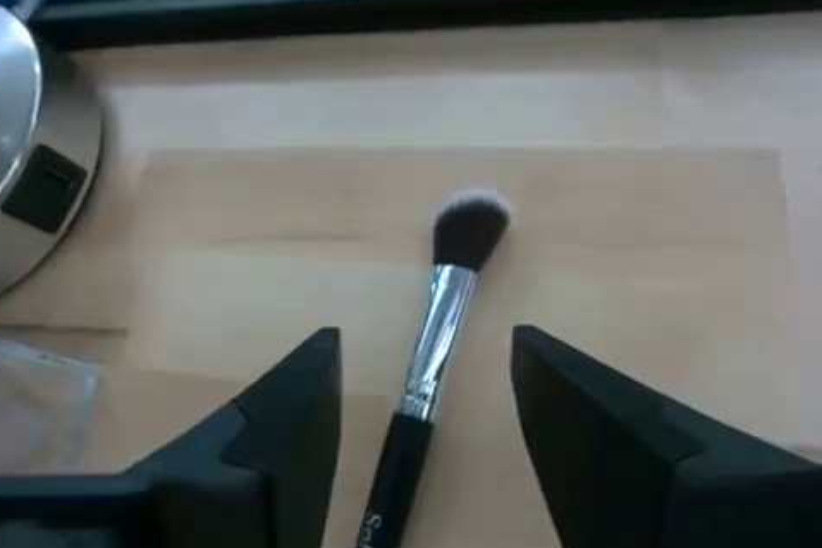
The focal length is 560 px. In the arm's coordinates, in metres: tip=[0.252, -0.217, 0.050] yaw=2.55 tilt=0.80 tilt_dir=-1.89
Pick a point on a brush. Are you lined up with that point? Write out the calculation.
Brush: at (437, 327)
Spot straight below the gripper: (477, 404)
Error right in the picture ≈ -0.010 m
Error up in the picture ≈ 0.022 m
Picture right, in the arm's axes = (cos(yaw), sin(yaw)) = (cos(2.55), sin(2.55)) = (-0.830, 0.558)
Picture up, in the arm's axes = (-sin(yaw), cos(yaw)) = (-0.558, -0.830)
Move = error right × picture right + error up × picture up = -0.010 × (-0.830, 0.558) + 0.022 × (-0.558, -0.830) = (-0.004, -0.024) m
Target = tip + move = (0.252, -0.217) + (-0.004, -0.024) = (0.248, -0.241) m
Length of the move = √((-0.004)² + (-0.024)²) = 0.024 m
Lined up (within 0.02 m)? 0.024 ≥ 0.02, so no
